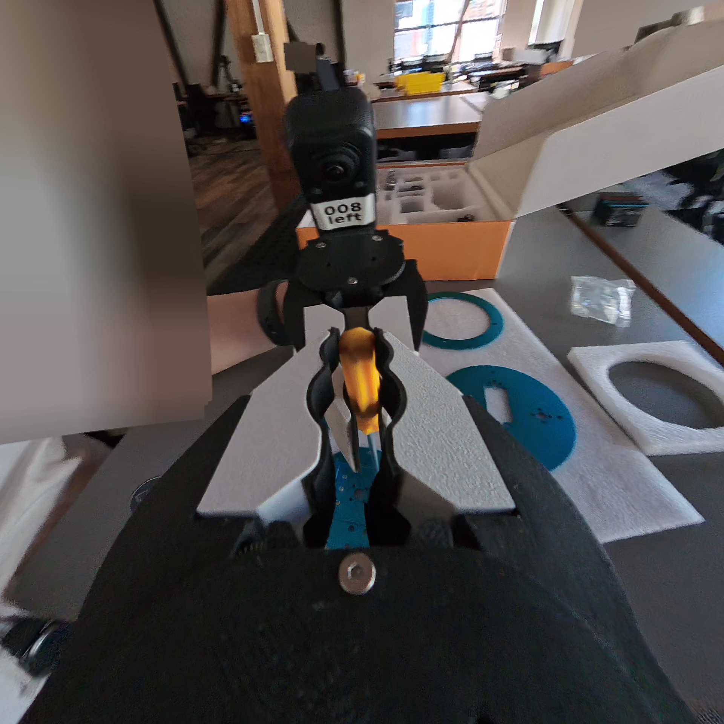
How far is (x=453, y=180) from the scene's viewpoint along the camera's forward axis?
1.878 feet

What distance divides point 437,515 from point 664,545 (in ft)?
0.796

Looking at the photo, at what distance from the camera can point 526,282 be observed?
438 millimetres

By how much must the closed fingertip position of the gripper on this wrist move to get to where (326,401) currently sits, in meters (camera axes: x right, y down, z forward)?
(-0.011, 0.027, -0.046)

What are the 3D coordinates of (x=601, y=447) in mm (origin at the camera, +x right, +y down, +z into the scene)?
(194, 69, 246)

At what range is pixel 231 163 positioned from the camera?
487.0 centimetres

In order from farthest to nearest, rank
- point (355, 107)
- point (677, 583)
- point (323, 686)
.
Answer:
point (677, 583), point (355, 107), point (323, 686)

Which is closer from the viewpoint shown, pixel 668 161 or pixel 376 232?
pixel 376 232

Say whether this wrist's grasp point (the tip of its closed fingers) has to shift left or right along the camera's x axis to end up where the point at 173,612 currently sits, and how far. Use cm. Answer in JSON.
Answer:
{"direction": "left", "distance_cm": 2.7}

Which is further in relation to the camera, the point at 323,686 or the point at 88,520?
the point at 88,520

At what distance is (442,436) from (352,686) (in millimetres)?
52

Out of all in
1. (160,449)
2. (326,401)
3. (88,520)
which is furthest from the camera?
(160,449)

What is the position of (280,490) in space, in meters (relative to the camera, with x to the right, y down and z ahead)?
(-0.018, 0.028, 0.067)

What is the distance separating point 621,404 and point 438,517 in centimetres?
28.8

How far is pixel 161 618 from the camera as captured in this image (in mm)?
45

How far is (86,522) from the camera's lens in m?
0.233

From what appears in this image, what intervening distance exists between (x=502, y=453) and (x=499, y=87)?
16.327ft

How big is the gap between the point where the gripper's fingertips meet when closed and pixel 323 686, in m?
0.127

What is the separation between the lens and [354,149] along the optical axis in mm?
149

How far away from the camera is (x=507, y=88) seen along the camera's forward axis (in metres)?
3.384

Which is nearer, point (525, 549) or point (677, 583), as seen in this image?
point (525, 549)

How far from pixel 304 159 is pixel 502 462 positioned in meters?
0.160

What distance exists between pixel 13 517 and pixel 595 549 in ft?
1.138

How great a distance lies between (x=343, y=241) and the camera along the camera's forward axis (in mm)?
213

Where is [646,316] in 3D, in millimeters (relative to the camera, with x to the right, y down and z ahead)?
(343, -55, 366)

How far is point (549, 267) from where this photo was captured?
1.524 feet

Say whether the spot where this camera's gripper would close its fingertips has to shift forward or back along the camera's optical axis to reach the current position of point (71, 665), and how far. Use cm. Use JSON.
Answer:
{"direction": "back", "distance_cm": 10.9}
